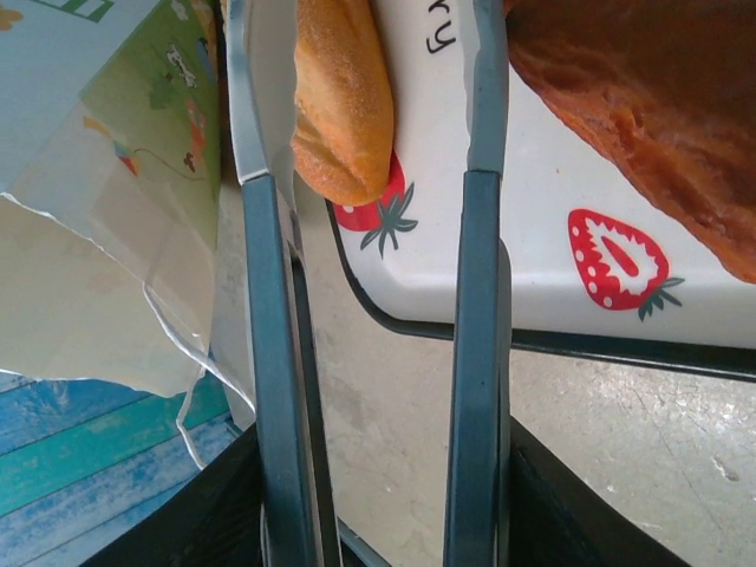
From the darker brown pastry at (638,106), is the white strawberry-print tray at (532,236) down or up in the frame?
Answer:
down
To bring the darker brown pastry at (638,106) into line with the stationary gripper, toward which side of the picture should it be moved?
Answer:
left
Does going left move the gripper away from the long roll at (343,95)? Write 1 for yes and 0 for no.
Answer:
0
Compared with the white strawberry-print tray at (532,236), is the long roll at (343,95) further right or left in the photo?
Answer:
left
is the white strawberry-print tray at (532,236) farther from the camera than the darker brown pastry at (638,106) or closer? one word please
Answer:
farther
